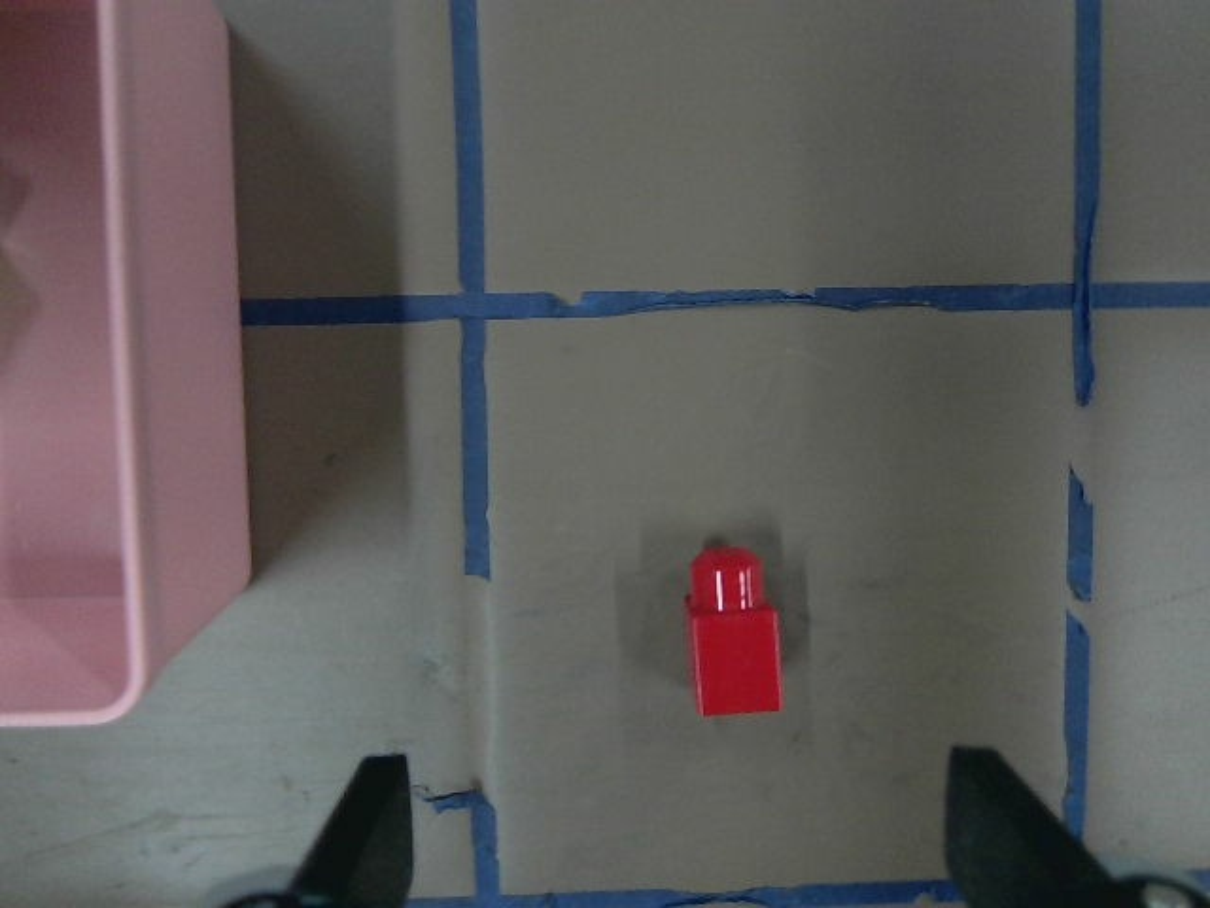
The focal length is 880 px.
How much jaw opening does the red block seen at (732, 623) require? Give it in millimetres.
31 millimetres
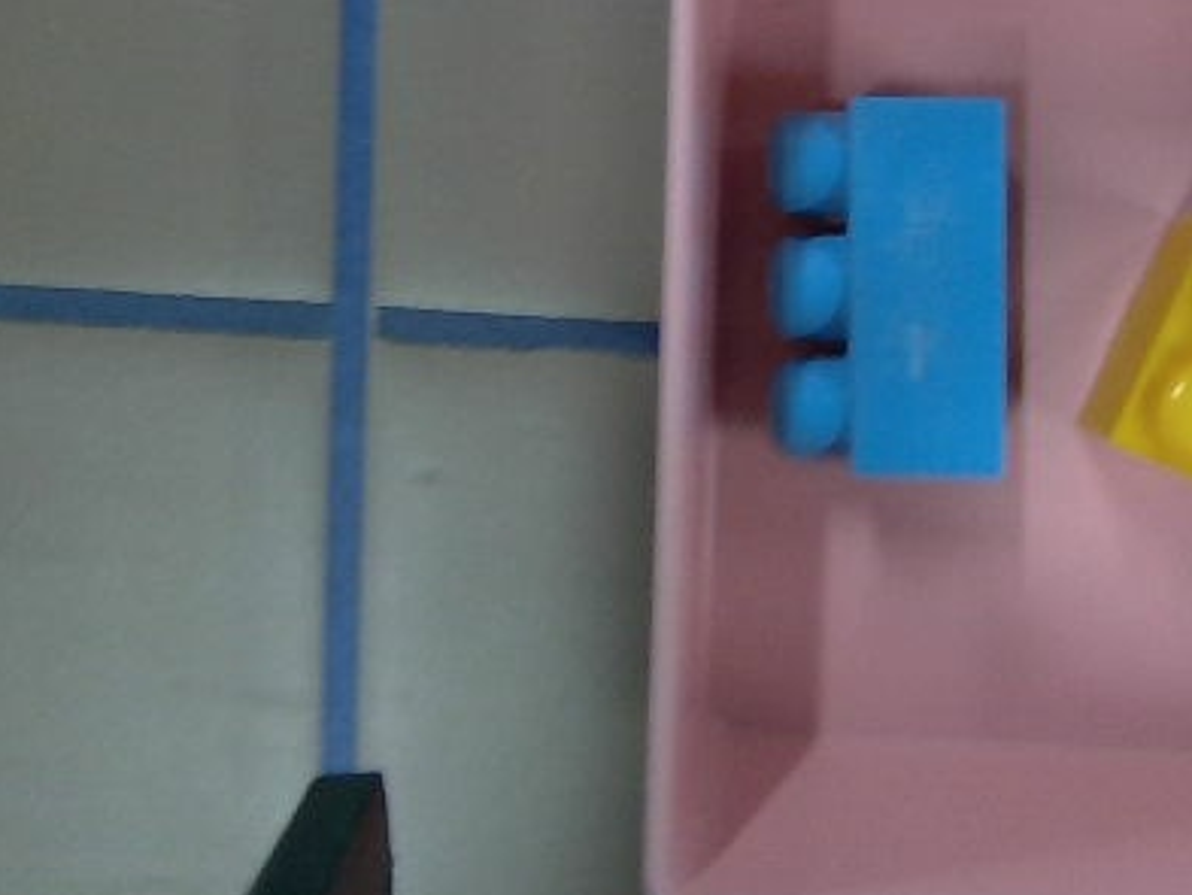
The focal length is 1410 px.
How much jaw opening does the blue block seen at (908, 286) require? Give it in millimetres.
58 millimetres
